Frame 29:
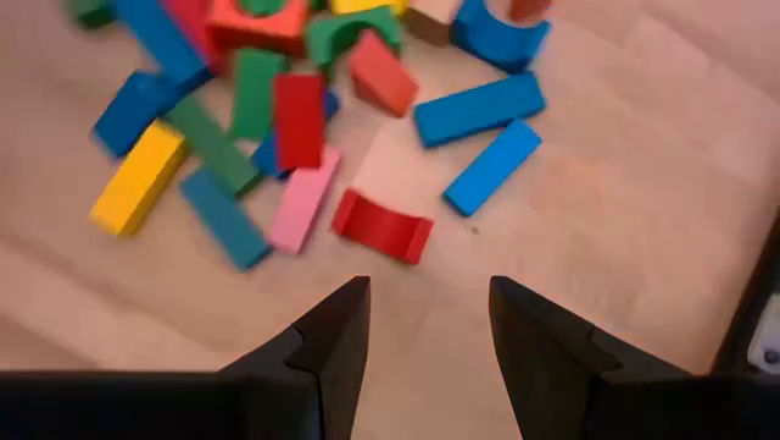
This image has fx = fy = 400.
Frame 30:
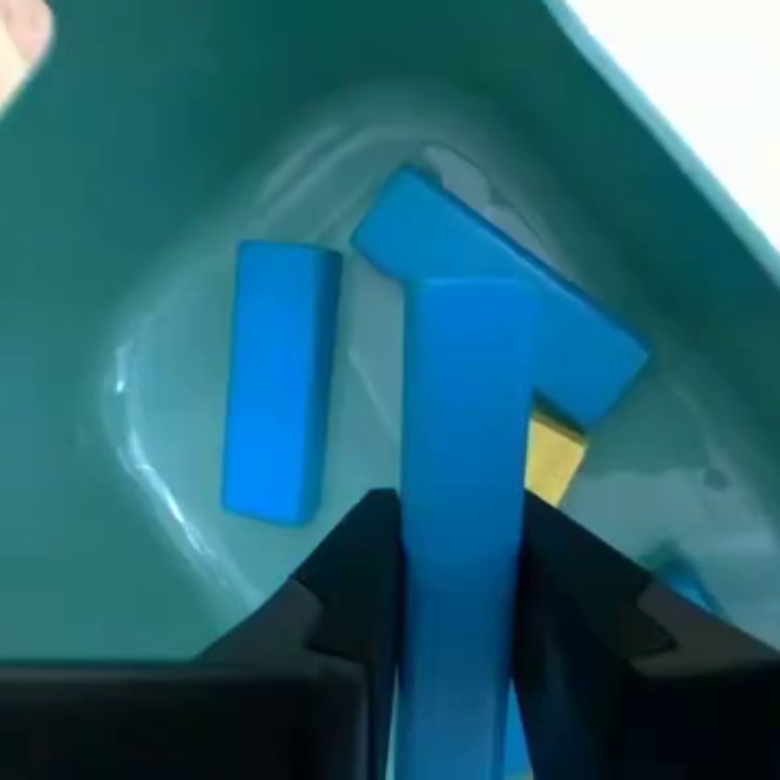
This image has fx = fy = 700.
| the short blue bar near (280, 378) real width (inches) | 1 |
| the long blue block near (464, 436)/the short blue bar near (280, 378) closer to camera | long blue block |
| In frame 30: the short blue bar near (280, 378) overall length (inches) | 3 |
